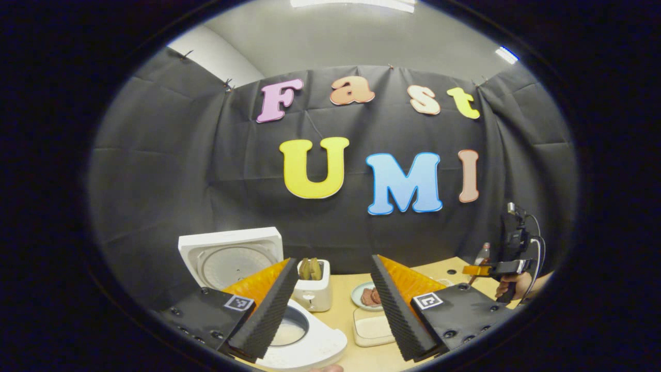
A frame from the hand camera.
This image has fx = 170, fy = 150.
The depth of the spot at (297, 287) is 45.5cm.
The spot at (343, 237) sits 76.7cm from the camera.
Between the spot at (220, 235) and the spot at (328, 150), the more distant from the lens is the spot at (328, 150).
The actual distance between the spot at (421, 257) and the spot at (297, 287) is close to 67.8cm.
